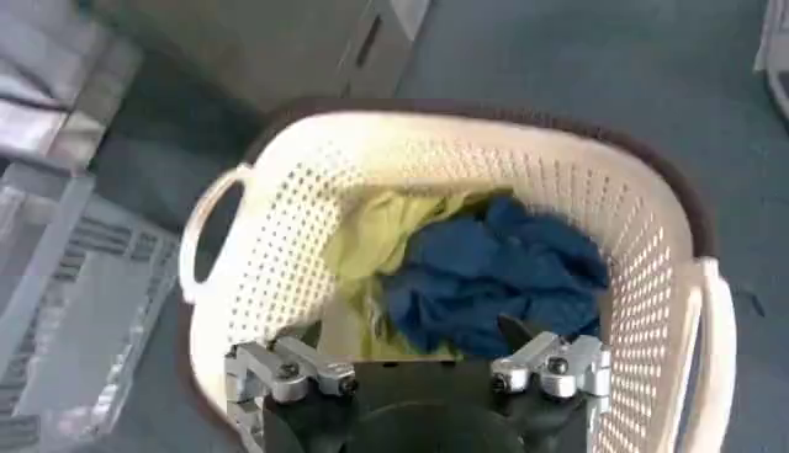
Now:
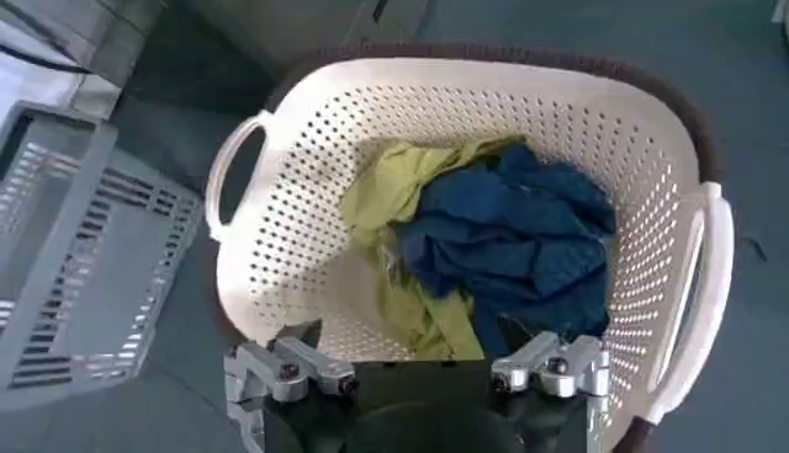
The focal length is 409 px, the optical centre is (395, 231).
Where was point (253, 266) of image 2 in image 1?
[232, 324]
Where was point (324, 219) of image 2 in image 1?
[308, 270]
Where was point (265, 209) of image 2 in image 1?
[245, 264]
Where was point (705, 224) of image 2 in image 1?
[703, 306]
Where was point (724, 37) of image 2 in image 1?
[708, 87]
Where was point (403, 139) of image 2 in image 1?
[389, 187]
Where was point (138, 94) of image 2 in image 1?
[123, 132]
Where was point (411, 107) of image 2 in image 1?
[395, 158]
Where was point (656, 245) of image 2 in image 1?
[651, 307]
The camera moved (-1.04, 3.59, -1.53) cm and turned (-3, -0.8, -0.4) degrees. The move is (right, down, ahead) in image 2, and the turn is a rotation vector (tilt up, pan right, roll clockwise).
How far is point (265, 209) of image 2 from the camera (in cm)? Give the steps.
In image 1: (245, 264)
Lens distortion: small
Corrected for the turn = (245, 264) rotated by (3, 0.8, 0.4) degrees = (252, 241)
Parallax in y = 241 - 209 = 32 px
Pixels from centre = 241 - 231 = 10 px
Depth = (focal length * move down - pixels from centre * move ahead) / parallax = (409 * 3.59 - 10 * (-1.53)) / 32 = (1468.31 - (-15.3)) / 32 = 1483.61 / 32 = 46.4 cm
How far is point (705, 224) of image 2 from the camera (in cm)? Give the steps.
In image 1: (703, 306)
Lens distortion: small
Corrected for the turn = (703, 306) rotated by (3, 0.8, 0.4) degrees = (709, 287)
Parallax in y = 287 - 224 = 63 px
Pixels from centre = 287 - 231 = 56 px
Depth = (focal length * move down - pixels from centre * move ahead) / parallax = (409 * 3.59 - 56 * (-1.53)) / 63 = (1468.31 - (-85.68)) / 63 = 1553.99 / 63 = 24.7 cm
